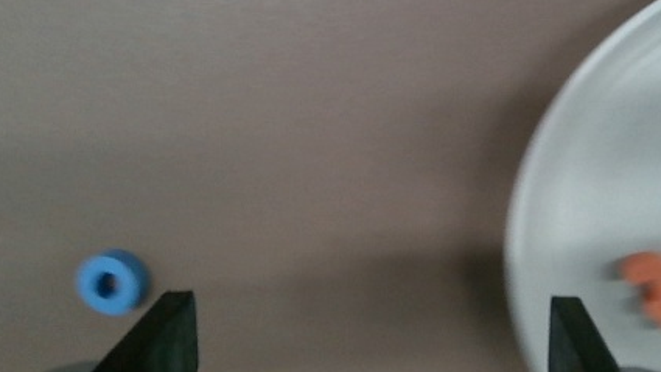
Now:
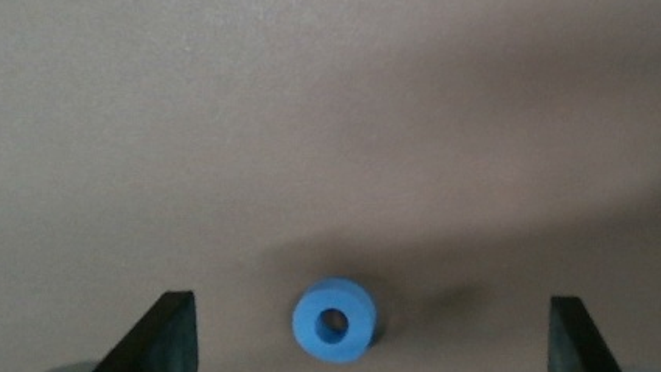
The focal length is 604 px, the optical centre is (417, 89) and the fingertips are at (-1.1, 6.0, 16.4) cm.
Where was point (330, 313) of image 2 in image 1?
[106, 275]
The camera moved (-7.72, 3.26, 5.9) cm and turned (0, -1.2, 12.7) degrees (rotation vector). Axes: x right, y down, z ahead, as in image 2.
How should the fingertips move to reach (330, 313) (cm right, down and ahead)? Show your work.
Same point in image 1: (106, 275)
Lens distortion: small
With the camera's turn undone = (106, 275) rotated by (0, 1.2, -12.7) degrees = (170, 335)
Parallax in x = 170 - 330 = -160 px
Pixels from centre = 170 - 417 = -247 px
Depth = (focal length · move right - pixels from centre · move ahead) / parallax = (604 · (-7.72) - (-247) · 5.9) / (-160) = (-4662.88 - (-1457.3)) / (-160) = -3205.58 / (-160) = 20.0 cm
Right of the camera = (x - centre x) · depth / focal length = (330 - 417) · 20.0 / 604 = -2.9 cm
Down from the camera = (y - centre y) · depth / focal length = (313 - 89) · 20.0 / 604 = 7.4 cm
From the fingertips = (right, down, depth) - fingertips = (-2.9, 7.4, 20.0) - (-1.1, 6.0, 16.4) = (-1.8, 1.4, 3.6) cm
Between the fingers? no
